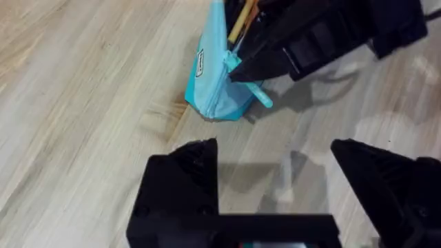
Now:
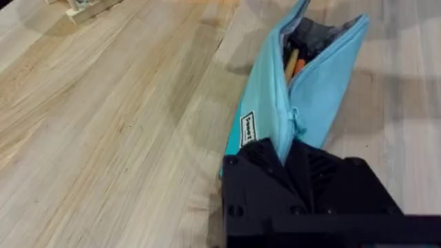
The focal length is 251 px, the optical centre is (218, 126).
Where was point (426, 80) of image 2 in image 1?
hidden
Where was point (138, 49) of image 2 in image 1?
out of view
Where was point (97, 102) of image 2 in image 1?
[84, 21]
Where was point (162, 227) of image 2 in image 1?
[127, 121]
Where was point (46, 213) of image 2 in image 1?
[50, 103]
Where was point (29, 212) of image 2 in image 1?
[39, 101]
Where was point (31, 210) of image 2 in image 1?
[40, 99]
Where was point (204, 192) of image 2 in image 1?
[161, 101]
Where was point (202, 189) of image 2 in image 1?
[159, 98]
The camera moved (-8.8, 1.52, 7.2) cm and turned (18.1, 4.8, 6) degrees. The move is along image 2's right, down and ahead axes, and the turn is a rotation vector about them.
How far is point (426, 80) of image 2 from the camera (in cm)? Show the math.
Same point in image 1: hidden, so can't triangulate
Depth by eye ≈ 34.1 cm
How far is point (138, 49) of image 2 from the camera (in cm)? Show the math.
Same point in image 1: out of view, so can't triangulate
Depth by eye ≈ 33.8 cm
